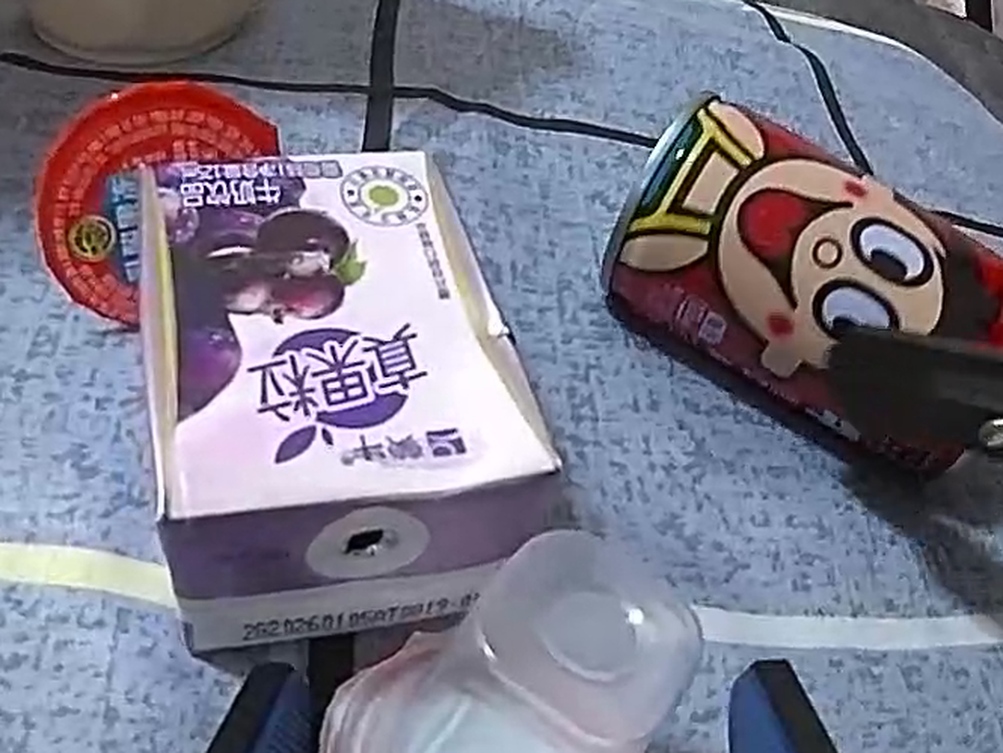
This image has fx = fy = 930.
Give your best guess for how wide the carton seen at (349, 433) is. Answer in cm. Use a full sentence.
A gripper closing on the carton seen at (349, 433) needs an opening of about 4.9 cm.
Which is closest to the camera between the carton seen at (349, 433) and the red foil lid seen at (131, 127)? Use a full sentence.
The nearer to the camera, of the carton seen at (349, 433) and the red foil lid seen at (131, 127), is the carton.
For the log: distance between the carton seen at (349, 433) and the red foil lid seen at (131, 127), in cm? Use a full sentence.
The 3D distance between the carton seen at (349, 433) and the red foil lid seen at (131, 127) comes to 7.4 cm.
